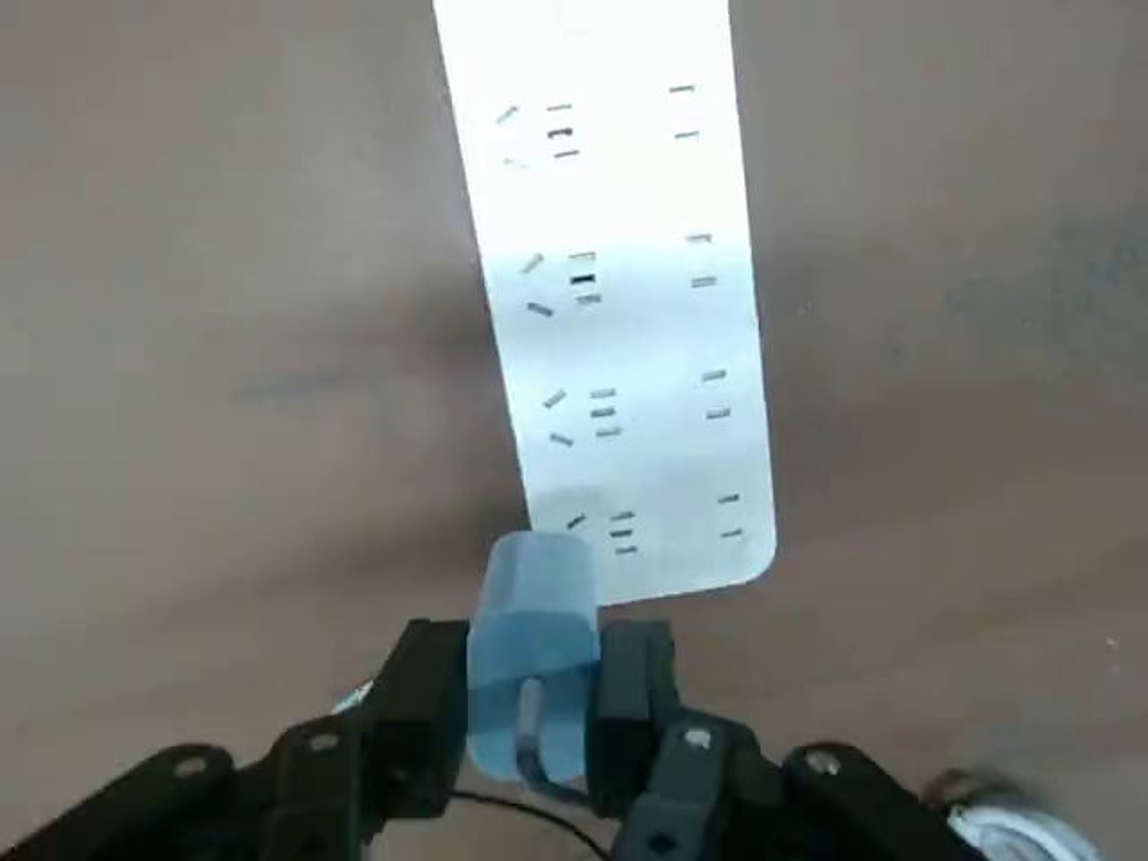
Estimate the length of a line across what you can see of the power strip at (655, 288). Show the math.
True size ~ 8.0 cm
Edge pixels: (490, 306), (752, 279)
Size in the image = sqrt((752 - 490)**2 + (306 - 279)**2) = 263 px
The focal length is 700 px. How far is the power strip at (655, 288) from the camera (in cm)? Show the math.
Depth = focal length * true size / size in the image = 700 * 8.0 / 263 = 21.3 cm
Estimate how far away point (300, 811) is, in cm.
8.4
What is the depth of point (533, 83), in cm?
19.5
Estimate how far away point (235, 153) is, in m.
0.215
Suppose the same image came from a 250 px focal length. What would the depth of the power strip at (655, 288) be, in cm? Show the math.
Depth = focal length * true size / size in the image = 250 * 8.0 / 263 = 7.6 cm
